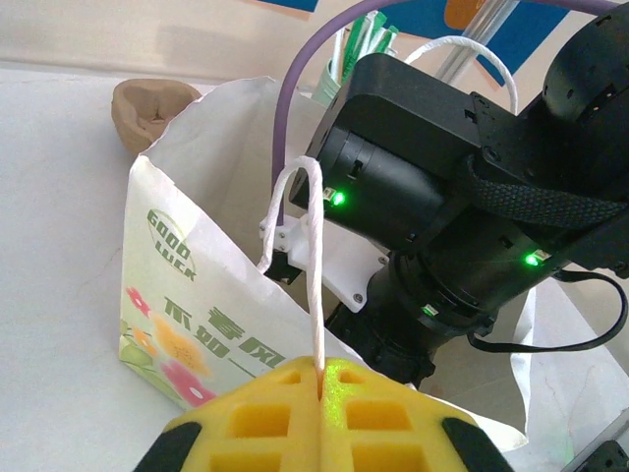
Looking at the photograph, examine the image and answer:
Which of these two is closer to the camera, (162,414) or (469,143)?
(469,143)

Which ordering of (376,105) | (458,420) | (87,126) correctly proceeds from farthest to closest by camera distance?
(87,126), (376,105), (458,420)

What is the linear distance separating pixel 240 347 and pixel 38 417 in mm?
235

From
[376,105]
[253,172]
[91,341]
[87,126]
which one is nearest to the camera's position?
[376,105]

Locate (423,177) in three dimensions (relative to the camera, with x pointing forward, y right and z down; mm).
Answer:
(149, 42, -22)

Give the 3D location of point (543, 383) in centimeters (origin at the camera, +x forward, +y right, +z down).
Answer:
(54.8, 32.6, 21.1)

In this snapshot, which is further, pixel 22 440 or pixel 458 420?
pixel 22 440

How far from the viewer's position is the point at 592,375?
0.600 metres

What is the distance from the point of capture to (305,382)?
79 millimetres

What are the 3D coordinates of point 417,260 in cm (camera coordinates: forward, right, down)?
(19.0, 5.0, 1.2)

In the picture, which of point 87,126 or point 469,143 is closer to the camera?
point 469,143

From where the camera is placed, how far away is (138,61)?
0.600m

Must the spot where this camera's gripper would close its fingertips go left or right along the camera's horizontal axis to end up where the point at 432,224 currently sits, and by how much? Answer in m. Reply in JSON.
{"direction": "right", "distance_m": 0.046}

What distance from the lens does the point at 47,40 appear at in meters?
0.525

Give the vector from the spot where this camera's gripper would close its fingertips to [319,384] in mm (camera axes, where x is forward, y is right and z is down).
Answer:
(-16, -1, -5)

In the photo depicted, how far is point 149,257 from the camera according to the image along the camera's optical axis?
0.193 meters

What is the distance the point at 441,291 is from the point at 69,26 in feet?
1.986

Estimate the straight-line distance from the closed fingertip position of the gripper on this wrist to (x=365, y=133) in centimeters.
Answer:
8.8

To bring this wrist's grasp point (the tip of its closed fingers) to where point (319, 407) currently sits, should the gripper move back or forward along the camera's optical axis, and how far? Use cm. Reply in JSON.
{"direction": "back", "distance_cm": 2.6}

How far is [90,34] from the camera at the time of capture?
541 mm

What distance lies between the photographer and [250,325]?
0.580 ft

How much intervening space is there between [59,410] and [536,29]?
0.955 metres

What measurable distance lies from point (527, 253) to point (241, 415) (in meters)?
0.131

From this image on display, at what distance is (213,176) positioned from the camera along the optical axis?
26.1 centimetres

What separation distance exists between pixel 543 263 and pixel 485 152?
55 mm

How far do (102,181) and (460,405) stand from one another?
43.9 centimetres

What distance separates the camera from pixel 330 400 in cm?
7.1
